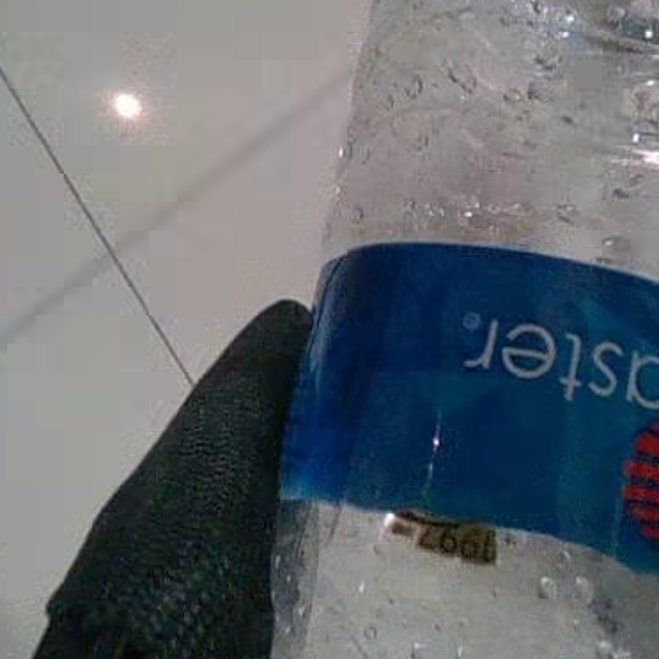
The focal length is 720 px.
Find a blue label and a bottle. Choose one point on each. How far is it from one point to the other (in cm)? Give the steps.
Blue label: at (484, 385), depth ~ 6.6 cm
Bottle: at (503, 436), depth ~ 6.5 cm
Offset across the image ~ 0.5 cm
Depth offset = 6.6 - 6.5 = 0.1 cm
Straight-line distance = sqrt(offset across the image**2 + depth offset**2) = sqrt(0.5**2 + 0.1**2) = 0.5 cm
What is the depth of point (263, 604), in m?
0.07
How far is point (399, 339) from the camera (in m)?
0.07
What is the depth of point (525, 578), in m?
0.07
